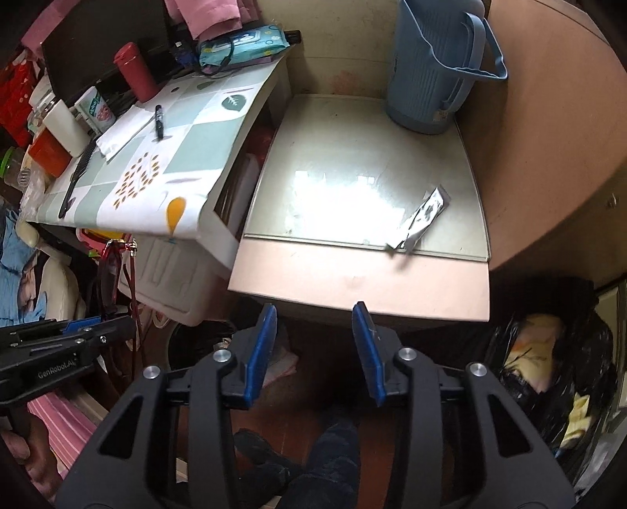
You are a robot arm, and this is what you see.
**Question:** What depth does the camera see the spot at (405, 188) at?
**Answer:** approx. 14.7 inches

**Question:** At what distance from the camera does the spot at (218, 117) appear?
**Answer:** approx. 11.1 inches

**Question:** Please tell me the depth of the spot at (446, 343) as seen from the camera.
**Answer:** approx. 18.4 inches

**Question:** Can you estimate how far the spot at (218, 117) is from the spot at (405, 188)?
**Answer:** approx. 12.2 inches

